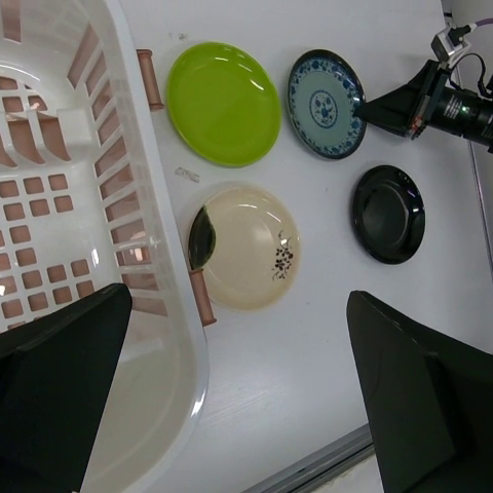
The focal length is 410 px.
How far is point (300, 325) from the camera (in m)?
0.53
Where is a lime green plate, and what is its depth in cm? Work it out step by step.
Location: (222, 97)
Edges: (178, 59), (268, 149)
Size in pixels = sqrt((268 - 178)**2 + (149 - 59)**2) = 127 px
Actual size ~ 14.8 cm
Distance = focal length * actual size / size in pixels = 410 * 14.8 / 127 = 47.8 cm
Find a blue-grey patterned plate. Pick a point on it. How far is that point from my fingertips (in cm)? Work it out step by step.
Where the fingertips would meet: at (236, 295), depth ~ 14.9 cm
Blue-grey patterned plate: at (325, 87), depth ~ 57.5 cm
Ahead = object depth - fingertip depth = 57.5 - 14.9 = 42.6 cm
Right of the fingertips ~ 11.0 cm
Down from the fingertips ~ -24.9 cm
Straight-line distance = sqrt(ahead**2 + right**2 + down**2) = sqrt(42.6**2 + 11.0**2 + (-24.9)**2) = 50.6 cm
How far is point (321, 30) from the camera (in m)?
0.58
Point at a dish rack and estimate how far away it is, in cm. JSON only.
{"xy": [48, 205], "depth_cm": 38.7}
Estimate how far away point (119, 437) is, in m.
0.30
